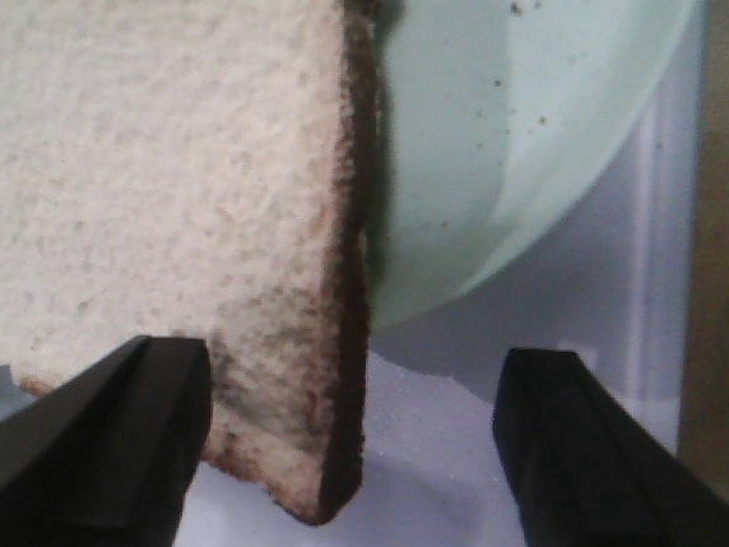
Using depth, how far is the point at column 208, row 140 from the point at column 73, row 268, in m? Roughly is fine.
~0.05 m
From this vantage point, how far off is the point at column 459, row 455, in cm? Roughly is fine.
~16 cm
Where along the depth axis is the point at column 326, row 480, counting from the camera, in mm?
~124 mm
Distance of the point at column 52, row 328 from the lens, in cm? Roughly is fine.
~15 cm
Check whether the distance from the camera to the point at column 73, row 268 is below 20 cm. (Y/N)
Y
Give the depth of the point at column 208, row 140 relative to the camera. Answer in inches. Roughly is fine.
~5 in
